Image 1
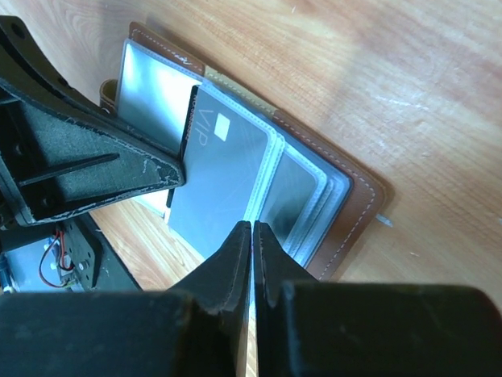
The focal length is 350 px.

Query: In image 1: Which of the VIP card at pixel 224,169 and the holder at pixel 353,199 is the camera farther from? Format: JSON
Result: {"answer": "VIP card"}
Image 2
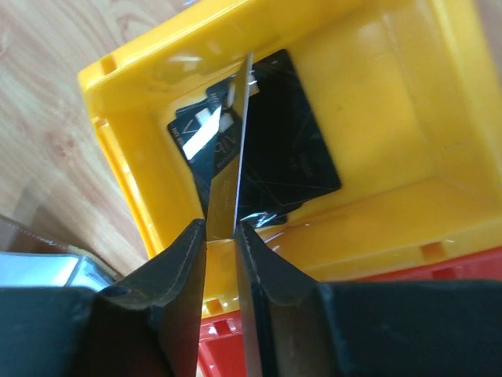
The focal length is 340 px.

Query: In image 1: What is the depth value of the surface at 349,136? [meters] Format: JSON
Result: {"answer_m": 0.128}
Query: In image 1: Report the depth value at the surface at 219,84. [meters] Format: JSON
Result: {"answer_m": 0.159}
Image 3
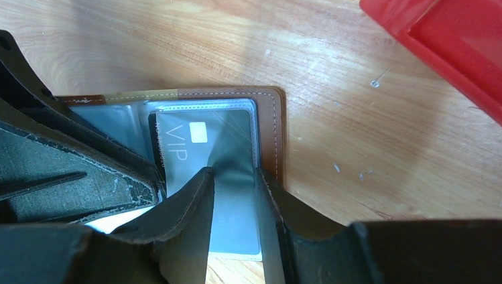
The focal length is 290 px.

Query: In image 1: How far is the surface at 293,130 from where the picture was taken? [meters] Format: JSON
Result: {"answer_m": 0.141}
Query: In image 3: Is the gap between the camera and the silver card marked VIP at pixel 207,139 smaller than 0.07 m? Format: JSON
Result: {"answer": false}
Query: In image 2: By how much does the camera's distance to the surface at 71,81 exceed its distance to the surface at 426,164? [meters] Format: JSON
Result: {"answer_m": 0.040}
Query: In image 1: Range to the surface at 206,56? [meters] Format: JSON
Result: {"answer_m": 0.168}
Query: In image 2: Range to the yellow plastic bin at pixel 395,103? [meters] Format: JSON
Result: {"answer_m": 0.183}
